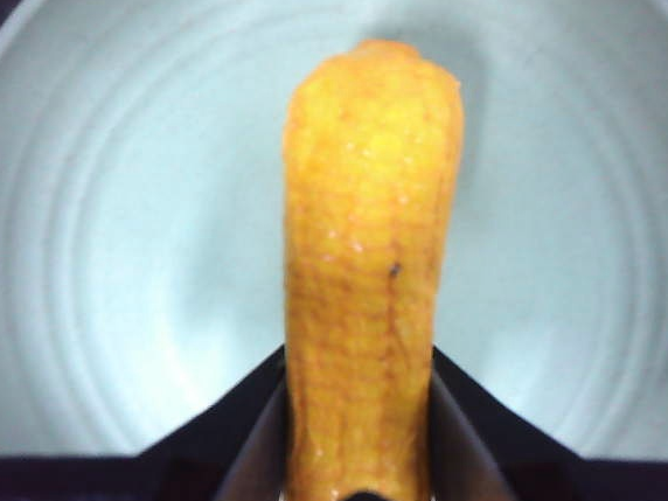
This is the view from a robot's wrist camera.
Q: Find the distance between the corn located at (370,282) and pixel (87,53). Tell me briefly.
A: Straight-line distance, the corn located at (370,282) to pixel (87,53): 3.6in.
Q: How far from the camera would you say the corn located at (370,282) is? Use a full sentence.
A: In camera coordinates, the corn located at (370,282) has a depth of 3.7in.
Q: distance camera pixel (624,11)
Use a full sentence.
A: The distance from the camera to pixel (624,11) comes out to 4.7in.
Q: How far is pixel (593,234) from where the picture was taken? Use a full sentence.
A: In camera coordinates, pixel (593,234) has a depth of 5.6in.
